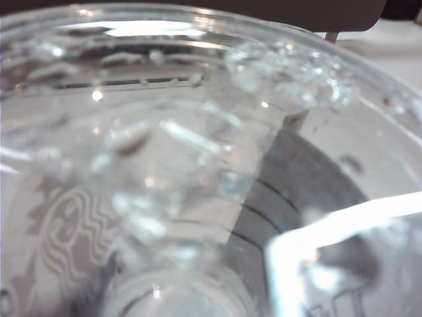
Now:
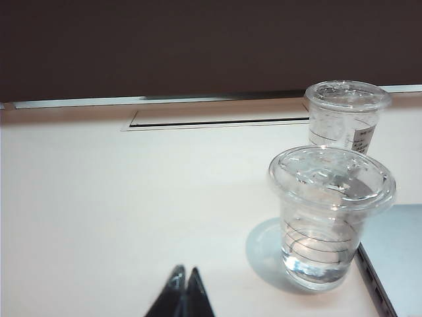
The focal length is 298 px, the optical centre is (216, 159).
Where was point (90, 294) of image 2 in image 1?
out of view
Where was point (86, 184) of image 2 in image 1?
out of view
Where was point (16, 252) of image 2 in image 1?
out of view
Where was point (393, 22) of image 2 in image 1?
out of view
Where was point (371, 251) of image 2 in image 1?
out of view
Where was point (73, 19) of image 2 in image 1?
out of view
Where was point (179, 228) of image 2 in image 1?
out of view
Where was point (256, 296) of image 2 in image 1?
out of view
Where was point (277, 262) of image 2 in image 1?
out of view
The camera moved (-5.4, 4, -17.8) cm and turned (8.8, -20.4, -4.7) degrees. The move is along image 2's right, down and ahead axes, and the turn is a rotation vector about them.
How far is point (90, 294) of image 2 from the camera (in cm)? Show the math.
Same point in image 1: out of view, so can't triangulate
Estimated depth ≈ 28.4 cm
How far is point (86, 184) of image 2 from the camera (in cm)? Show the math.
Same point in image 1: out of view, so can't triangulate
Estimated depth ≈ 44.9 cm
